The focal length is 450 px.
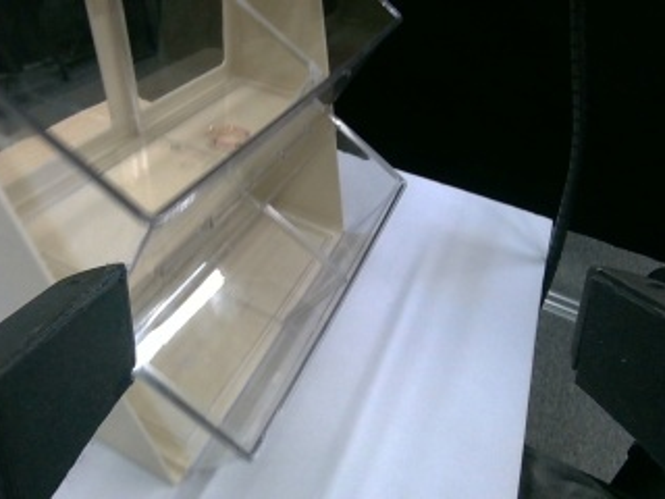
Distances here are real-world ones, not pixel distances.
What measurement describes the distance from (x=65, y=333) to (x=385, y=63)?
4.194 feet

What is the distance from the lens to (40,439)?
0.06 meters

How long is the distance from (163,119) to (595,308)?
0.994 ft

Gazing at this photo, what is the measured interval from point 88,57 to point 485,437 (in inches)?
13.59

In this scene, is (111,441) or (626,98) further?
(626,98)

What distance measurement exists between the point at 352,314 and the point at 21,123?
284mm

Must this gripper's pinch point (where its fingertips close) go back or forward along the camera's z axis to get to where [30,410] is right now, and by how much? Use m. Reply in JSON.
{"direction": "back", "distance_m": 0.056}

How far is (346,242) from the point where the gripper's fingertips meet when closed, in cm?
31.2

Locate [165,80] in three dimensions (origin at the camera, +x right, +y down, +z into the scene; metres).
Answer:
(-0.115, -0.116, 0.303)

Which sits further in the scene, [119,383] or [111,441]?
[111,441]

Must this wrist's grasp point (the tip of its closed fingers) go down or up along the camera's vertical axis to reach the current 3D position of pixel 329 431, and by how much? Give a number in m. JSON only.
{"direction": "down", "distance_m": 0.115}

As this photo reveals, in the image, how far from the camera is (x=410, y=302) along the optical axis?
39.5cm

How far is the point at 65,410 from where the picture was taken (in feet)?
0.21

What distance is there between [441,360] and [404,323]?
4.2cm

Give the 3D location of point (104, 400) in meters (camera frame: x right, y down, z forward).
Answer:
(-0.039, 0.026, 0.075)

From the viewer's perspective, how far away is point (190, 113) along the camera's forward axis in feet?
1.07

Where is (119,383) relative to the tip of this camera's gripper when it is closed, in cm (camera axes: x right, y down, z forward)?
(-4.3, 1.7, -3.4)

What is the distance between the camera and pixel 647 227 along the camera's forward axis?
4.120 feet

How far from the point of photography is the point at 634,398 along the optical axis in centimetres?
7.5

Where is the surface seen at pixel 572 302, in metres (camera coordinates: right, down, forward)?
(0.714, 0.158, 1.373)

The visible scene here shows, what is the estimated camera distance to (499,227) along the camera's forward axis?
1.604 feet

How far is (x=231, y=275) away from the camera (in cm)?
38.3

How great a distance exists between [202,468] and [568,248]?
1495 mm

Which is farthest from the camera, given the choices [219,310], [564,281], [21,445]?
[564,281]

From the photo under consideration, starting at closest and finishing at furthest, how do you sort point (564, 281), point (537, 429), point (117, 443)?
point (117, 443) < point (537, 429) < point (564, 281)

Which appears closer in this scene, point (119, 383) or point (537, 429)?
point (119, 383)

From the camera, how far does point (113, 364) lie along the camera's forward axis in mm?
77
